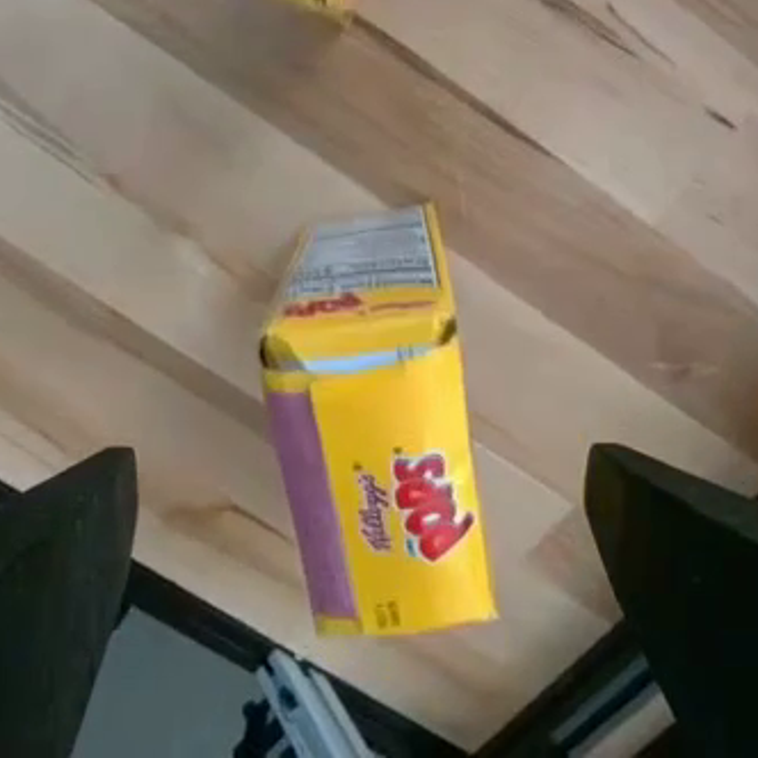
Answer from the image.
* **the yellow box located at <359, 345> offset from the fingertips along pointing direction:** 1.4 in
